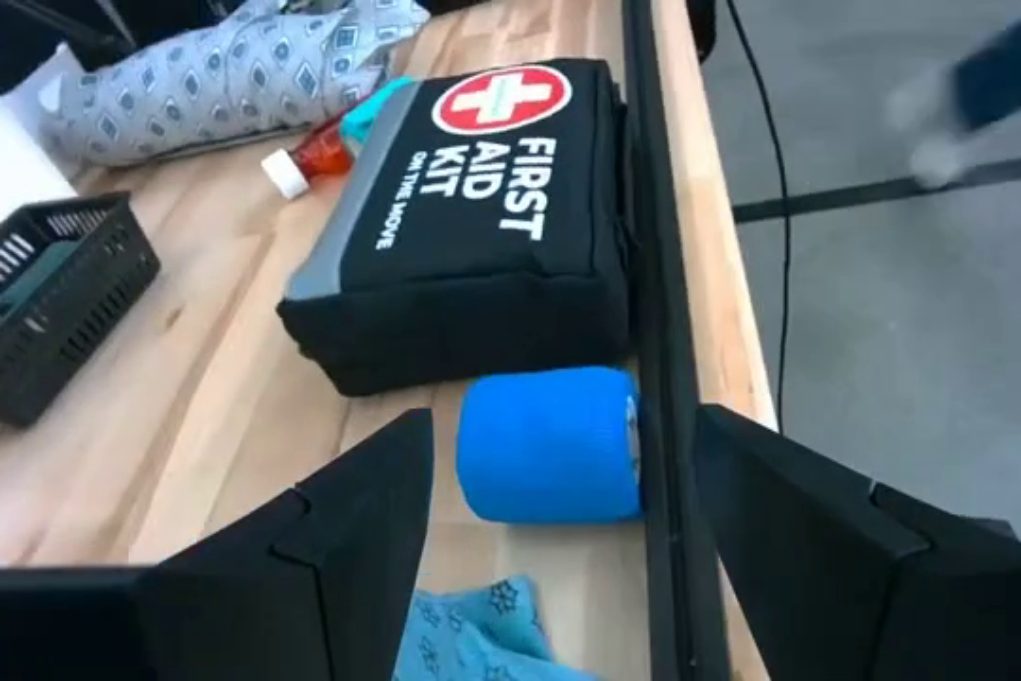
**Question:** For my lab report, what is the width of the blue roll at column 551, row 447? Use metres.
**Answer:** approximately 0.055 m

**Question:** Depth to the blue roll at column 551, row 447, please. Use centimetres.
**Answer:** approximately 18.3 cm

